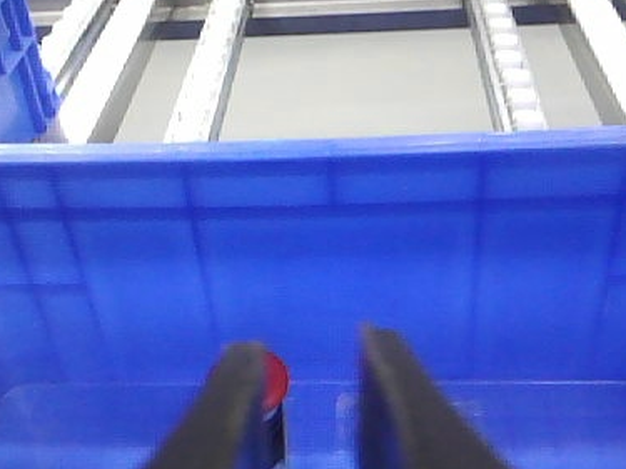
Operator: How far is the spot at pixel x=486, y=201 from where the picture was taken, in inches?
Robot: 15.3 in.
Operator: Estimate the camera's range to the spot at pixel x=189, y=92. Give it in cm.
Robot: It's roughly 78.1 cm from the lens.
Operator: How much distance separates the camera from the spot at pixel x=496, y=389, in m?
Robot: Maybe 0.467 m.
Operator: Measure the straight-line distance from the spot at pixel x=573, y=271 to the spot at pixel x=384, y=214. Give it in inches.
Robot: It's about 4.0 in.
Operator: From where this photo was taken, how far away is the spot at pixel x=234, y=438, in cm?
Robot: Roughly 8.7 cm.
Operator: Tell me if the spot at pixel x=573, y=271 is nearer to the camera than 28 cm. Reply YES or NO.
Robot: NO
